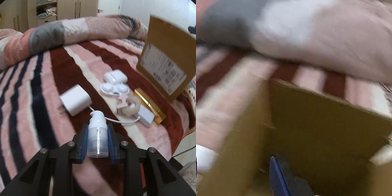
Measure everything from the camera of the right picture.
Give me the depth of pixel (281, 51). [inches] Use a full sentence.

The camera is separated from pixel (281, 51) by 22.7 inches.

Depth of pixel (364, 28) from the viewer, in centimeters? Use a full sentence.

The range from the camera to pixel (364, 28) is 57.2 centimeters.

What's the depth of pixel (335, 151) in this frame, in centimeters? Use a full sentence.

From the lens, pixel (335, 151) is about 24.3 centimeters away.

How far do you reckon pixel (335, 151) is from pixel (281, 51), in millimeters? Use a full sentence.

The actual distance between pixel (335, 151) and pixel (281, 51) is close to 390 millimeters.

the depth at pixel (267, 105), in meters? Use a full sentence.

The distance from the camera to pixel (267, 105) is 0.220 meters.

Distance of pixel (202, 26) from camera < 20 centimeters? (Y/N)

N

